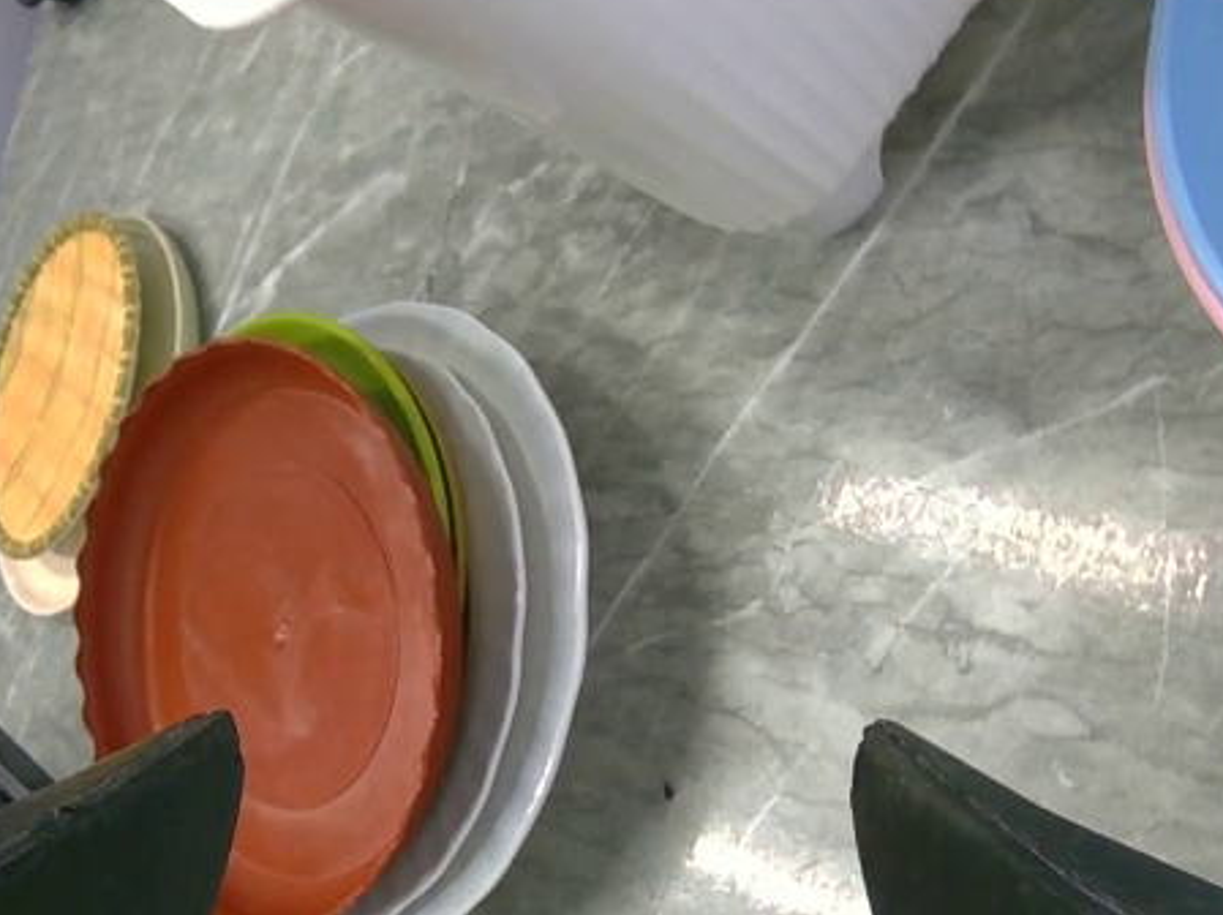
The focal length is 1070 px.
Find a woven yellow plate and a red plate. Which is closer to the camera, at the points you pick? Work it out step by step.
Woven yellow plate: pixel (61, 366), depth ≈ 56.1 cm
Red plate: pixel (268, 559), depth ≈ 32.9 cm
Depths: 32.9 < 56.1
Answer: red plate
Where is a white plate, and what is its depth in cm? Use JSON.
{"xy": [431, 333], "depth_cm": 32.5}
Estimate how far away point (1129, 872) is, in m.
0.090
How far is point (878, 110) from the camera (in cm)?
24.7
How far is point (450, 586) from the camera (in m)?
0.268
